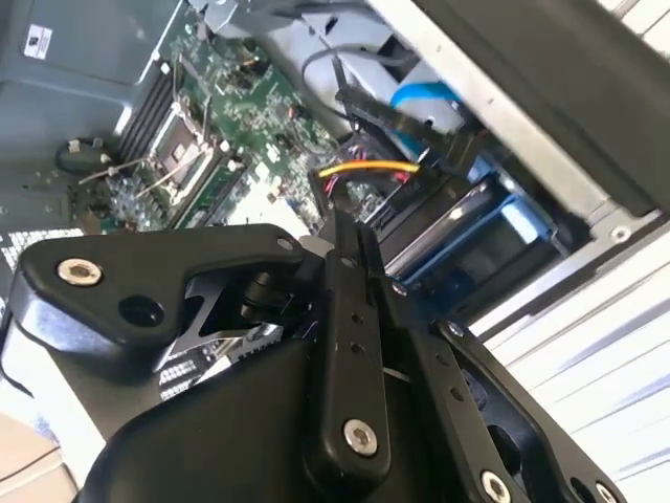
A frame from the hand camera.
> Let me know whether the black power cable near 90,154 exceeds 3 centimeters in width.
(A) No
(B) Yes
B
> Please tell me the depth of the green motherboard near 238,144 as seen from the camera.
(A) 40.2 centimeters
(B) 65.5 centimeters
A
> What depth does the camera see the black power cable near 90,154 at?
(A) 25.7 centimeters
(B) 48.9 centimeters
B
